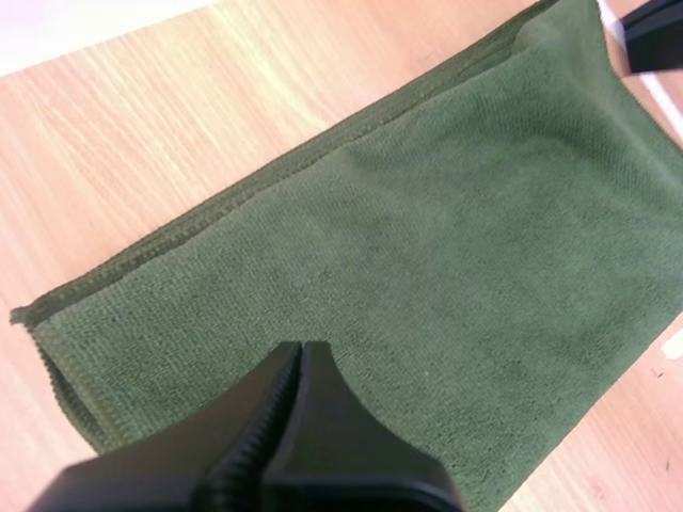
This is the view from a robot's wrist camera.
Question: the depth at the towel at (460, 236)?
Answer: approximately 220 mm

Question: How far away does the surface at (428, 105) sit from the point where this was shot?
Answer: approximately 228 mm

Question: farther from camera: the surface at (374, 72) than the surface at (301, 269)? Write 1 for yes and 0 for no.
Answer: 1

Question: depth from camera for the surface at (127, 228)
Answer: approximately 186 mm

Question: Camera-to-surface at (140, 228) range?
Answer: approximately 188 mm

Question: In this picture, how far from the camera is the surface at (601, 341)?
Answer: approximately 224 mm

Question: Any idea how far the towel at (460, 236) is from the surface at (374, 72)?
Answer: approximately 104 mm

